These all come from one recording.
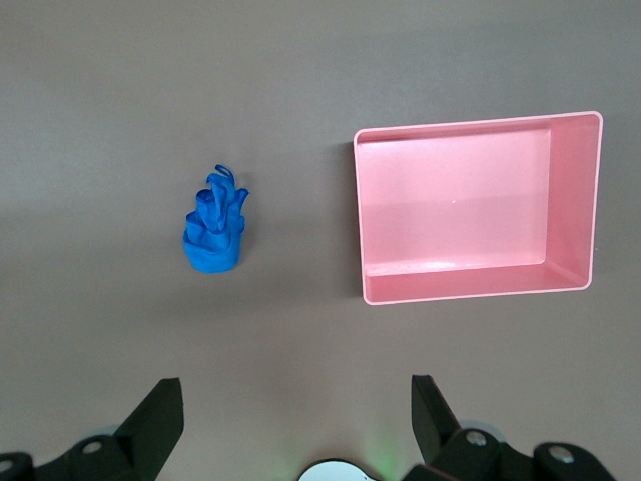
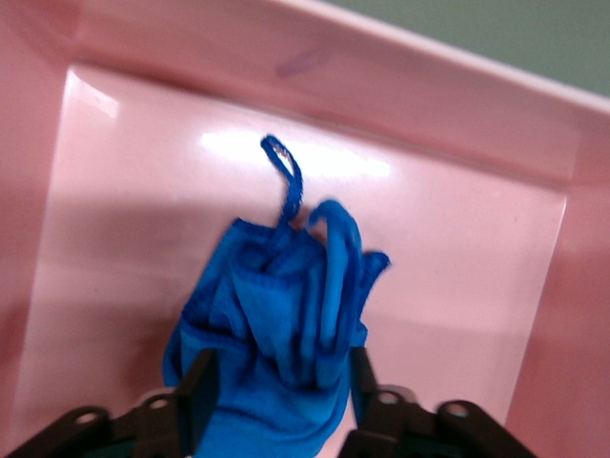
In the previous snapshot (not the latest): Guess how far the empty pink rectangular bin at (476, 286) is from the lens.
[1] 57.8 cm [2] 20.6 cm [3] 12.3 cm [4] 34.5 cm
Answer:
1
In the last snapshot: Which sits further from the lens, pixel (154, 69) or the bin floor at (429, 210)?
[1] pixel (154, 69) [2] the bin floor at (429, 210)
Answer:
2
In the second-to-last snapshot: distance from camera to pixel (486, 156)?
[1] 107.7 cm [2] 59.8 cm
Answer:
2
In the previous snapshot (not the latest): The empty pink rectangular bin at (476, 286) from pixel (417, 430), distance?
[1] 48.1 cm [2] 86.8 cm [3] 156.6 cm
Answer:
1
